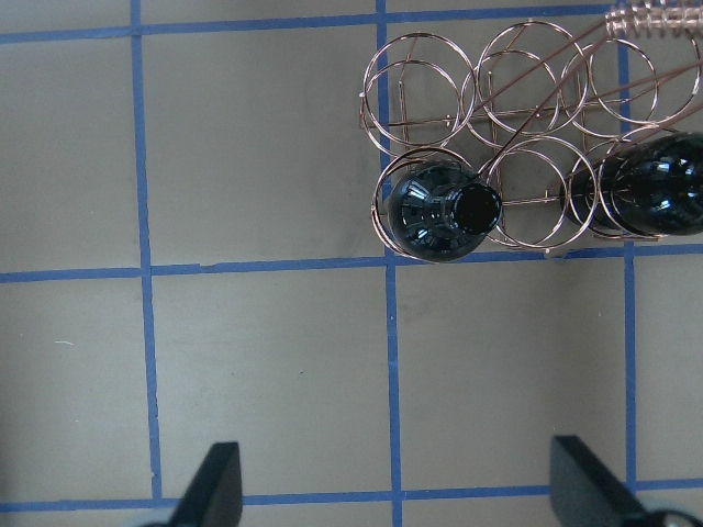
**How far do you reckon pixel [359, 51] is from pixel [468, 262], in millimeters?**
235

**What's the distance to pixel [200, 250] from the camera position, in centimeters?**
50.9

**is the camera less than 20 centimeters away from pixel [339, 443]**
Nope

